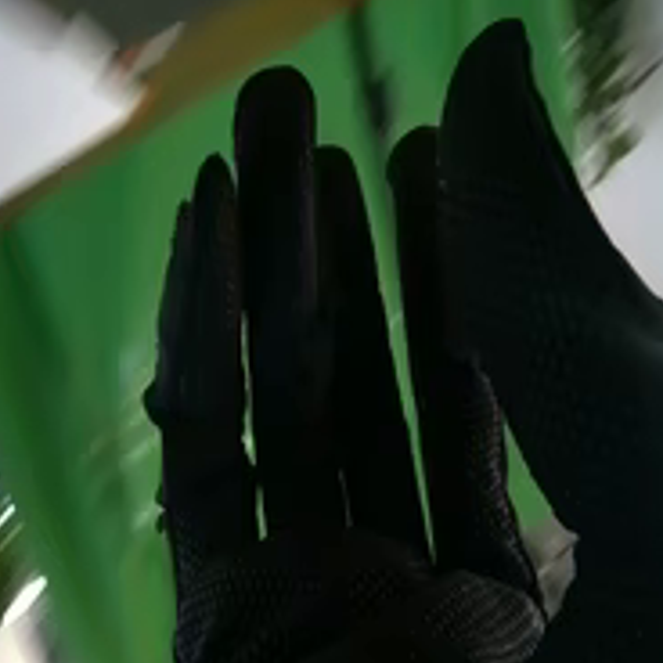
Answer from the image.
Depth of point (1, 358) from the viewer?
1.22 m.
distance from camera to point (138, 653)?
1.51 m.
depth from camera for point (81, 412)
1.34 m.
